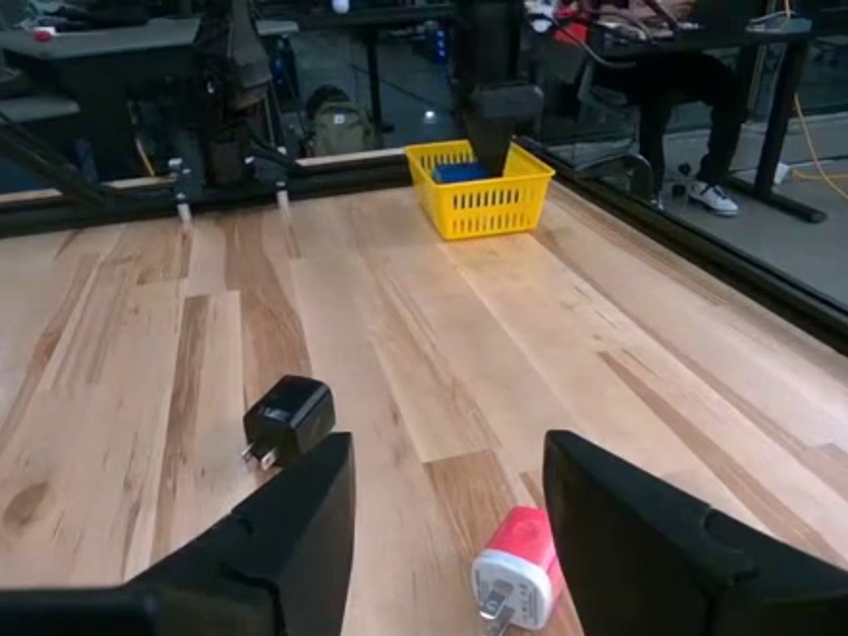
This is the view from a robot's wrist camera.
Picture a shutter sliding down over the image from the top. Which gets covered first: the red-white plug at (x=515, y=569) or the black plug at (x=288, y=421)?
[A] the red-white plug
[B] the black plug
[B]
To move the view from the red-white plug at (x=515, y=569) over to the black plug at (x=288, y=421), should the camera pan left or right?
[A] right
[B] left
[B]
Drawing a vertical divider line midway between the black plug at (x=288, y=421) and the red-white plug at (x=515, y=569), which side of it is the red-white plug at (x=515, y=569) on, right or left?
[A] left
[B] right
[B]
